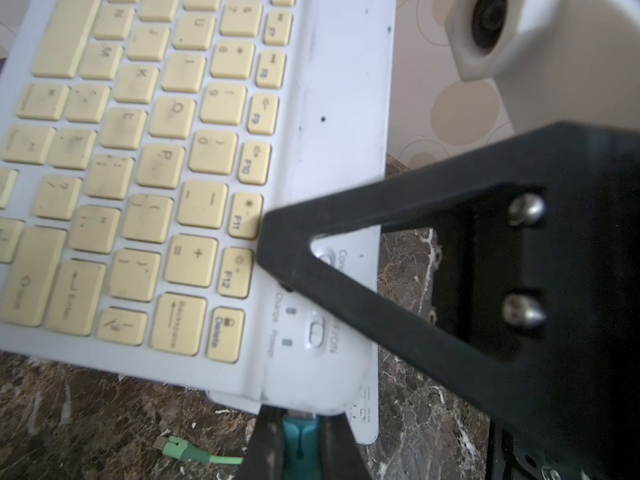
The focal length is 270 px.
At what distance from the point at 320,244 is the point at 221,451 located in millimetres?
192

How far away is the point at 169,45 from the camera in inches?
3.61

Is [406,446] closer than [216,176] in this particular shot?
No

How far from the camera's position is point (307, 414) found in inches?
2.92

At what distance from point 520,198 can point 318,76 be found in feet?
0.223

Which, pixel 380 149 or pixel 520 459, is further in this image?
pixel 520 459

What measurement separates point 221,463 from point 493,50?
0.260 meters

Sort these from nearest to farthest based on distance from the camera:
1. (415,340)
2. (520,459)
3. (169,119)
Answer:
1. (415,340)
2. (169,119)
3. (520,459)

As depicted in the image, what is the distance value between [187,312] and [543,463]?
1.165 ft

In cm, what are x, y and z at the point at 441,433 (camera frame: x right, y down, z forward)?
(11.0, 16.7, 25.8)

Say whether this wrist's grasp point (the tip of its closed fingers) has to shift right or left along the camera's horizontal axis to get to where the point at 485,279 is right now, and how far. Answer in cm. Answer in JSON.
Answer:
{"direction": "right", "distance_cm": 5.0}

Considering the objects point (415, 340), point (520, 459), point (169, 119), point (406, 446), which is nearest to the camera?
point (415, 340)

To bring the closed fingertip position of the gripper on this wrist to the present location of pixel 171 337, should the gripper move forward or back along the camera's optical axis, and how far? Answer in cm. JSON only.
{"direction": "back", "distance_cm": 2.2}

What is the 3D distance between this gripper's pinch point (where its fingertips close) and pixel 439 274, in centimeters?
6.2

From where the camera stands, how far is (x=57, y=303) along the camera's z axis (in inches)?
2.86

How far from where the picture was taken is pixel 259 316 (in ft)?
0.247

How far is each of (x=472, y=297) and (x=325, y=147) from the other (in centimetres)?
5.8

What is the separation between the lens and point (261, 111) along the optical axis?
88 millimetres

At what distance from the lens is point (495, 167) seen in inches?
2.62

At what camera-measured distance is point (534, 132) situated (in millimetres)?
66

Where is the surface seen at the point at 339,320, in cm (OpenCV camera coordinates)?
(0.5, 2.1, 7.5)

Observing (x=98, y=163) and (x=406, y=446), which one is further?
(x=406, y=446)

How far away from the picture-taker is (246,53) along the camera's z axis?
0.091 meters

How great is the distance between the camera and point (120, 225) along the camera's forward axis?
78 millimetres

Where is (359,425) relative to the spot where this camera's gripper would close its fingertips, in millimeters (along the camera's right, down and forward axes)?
(39, 95, 134)

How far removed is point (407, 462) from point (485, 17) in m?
0.282

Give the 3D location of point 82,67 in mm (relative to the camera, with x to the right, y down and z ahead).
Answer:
(-85, -58, 89)
